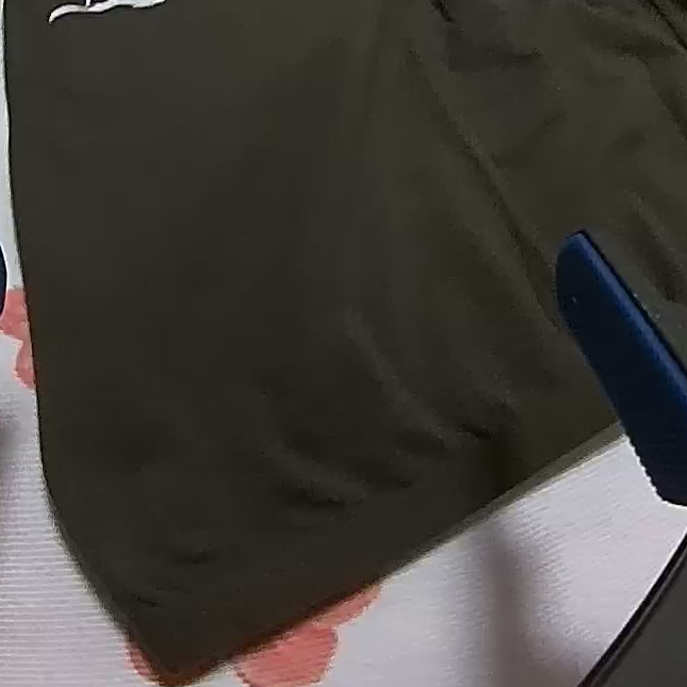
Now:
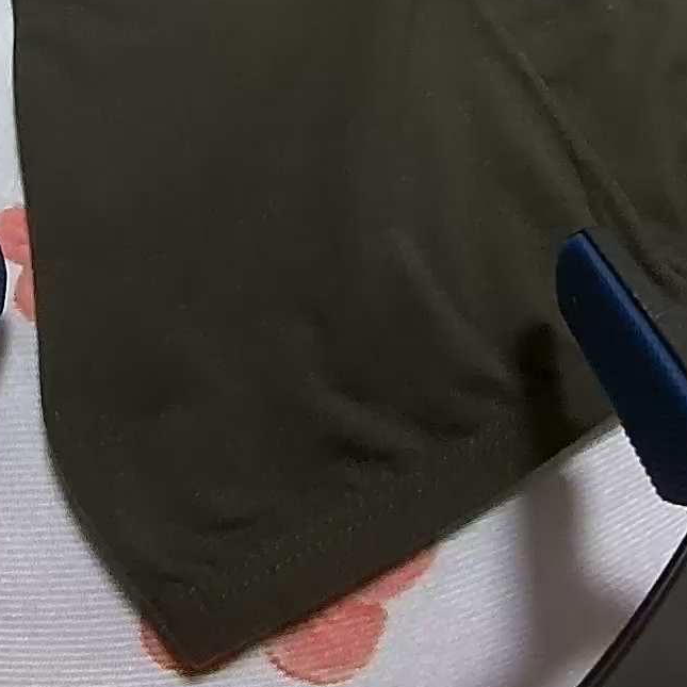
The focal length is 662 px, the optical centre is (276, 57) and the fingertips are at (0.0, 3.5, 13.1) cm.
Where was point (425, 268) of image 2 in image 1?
[370, 342]
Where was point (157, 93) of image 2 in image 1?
[137, 186]
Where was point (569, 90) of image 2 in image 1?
[517, 170]
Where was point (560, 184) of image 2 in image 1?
[503, 261]
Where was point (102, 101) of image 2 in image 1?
[89, 194]
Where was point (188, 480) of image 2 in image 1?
[165, 522]
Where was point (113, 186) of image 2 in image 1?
[100, 273]
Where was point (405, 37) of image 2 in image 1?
[363, 127]
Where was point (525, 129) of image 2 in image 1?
[473, 210]
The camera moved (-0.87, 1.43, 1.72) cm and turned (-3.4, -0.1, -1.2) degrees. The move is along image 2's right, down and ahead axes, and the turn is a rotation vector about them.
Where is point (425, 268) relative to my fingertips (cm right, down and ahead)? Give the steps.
In image 1: (370, 342)
Lens distortion: large, but it mostly cancels out here
Corrected for the turn = (370, 342) rotated by (3.4, 0.1, 1.2) degrees = (364, 298)
Disparity in x = 364 − 425 = -61 px
Pixels from centre = 364 − 276 = 88 px
Depth = (focal length × move right − pixels from centre × move ahead) / disparity = (662 × (-0.87) − 88 × 1.72) / (-61) = (-575.94 − 151.36) / (-61) = -727.3 / (-61) = 11.9 cm
Right of the camera ≈ 2.8 cm
Down from the camera ≈ 4.0 cm
From the fingertips = (right, down, depth) − fingertips = (2.8, 4.0, 11.9) − (0.0, 3.5, 13.1) = (2.8, 0.5, -1.2) cm
Would the fingertips close on that exact spot? maybe
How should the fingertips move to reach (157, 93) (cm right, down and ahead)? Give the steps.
In image 1: (137, 186)
Lens distortion: small
Corrected for the turn = (137, 186) rotated by (3.4, 0.1, 1.2) degrees = (137, 143)
Disparity in y = 143 − 93 = 50 px
Pixels from centre = 143 − 57 = 86 px
Depth = (focal length × move down − pixels from centre × move ahead) / disparity = (662 × 1.43 − 86 × 1.72) / 50 = (946.66 − 147.92) / 50 = 798.74 / 50 = 16.0 cm
Right of the camera = (x − centre x) × depth / focal length = (157 − 276) × 16.0 / 662 = -2.9 cm
Down from the camera = (y − centre y) × depth / focal length = (93 − 57) × 16.0 / 662 = 0.9 cm
From the fingertips = (right, down, depth) − fingertips = (-2.9, 0.9, 16.0) − (0.0, 3.5, 13.1) = (-2.9, -2.6, 2.9) cm
Would the fingertips close on that exact spot? no
